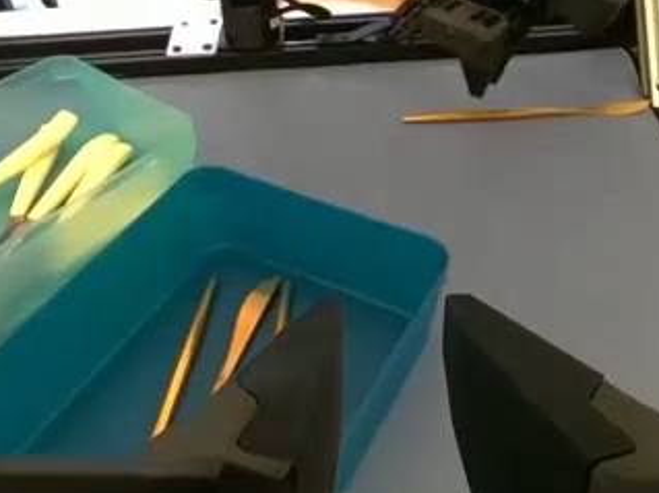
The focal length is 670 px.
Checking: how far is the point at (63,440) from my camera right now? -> The point at (63,440) sits about 0.37 metres away.
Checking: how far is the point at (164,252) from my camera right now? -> The point at (164,252) sits about 0.43 metres away.
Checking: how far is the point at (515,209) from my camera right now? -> The point at (515,209) sits about 0.50 metres away.
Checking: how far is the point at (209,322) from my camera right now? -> The point at (209,322) sits about 0.43 metres away.
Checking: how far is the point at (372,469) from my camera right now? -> The point at (372,469) sits about 0.36 metres away.
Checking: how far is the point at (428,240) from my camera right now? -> The point at (428,240) sits about 0.38 metres away.
